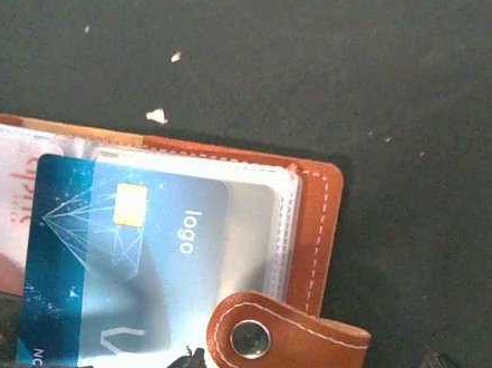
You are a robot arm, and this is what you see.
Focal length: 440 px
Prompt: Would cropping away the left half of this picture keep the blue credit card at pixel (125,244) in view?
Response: No.

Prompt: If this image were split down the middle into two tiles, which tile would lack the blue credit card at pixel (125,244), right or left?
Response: Right.

